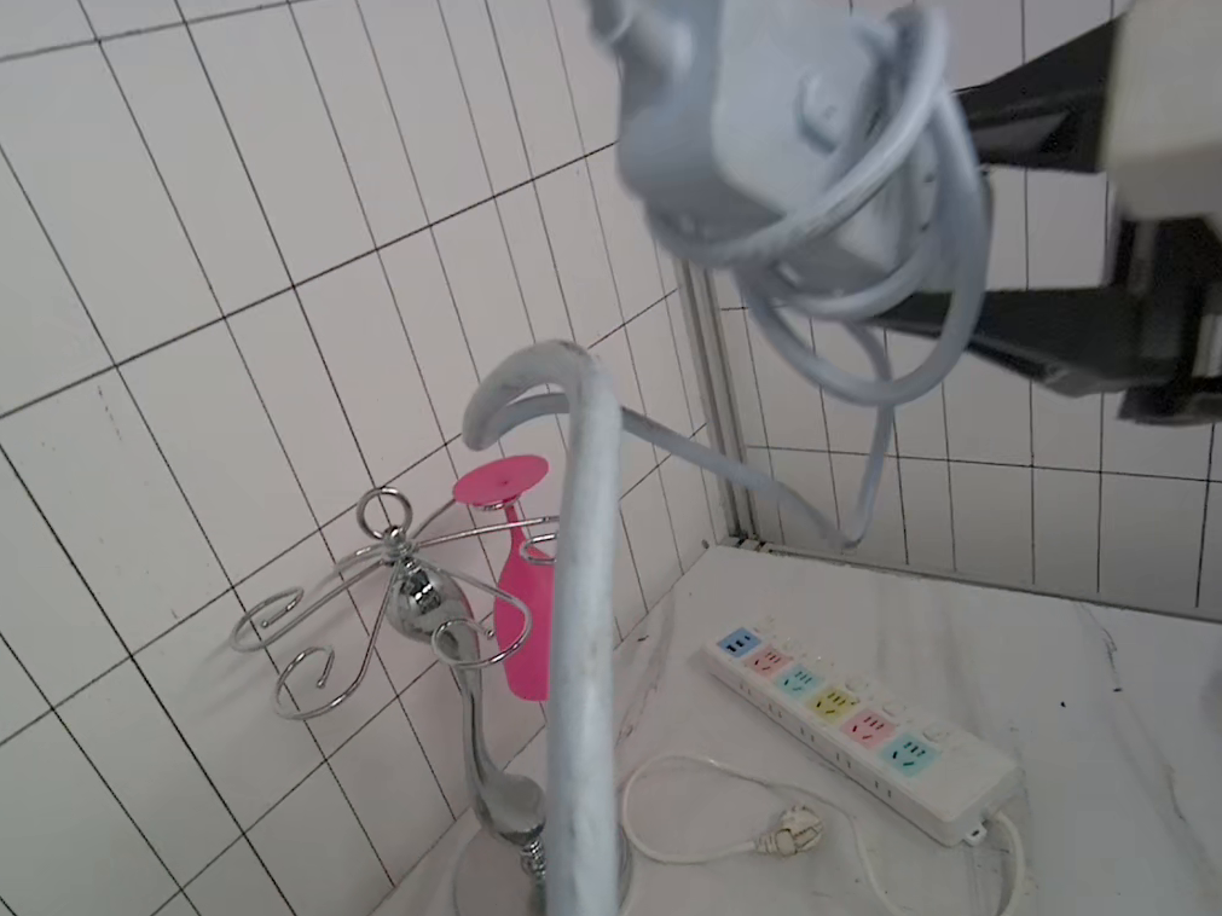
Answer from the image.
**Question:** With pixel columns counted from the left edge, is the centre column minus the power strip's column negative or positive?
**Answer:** negative

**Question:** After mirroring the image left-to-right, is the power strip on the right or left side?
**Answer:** left

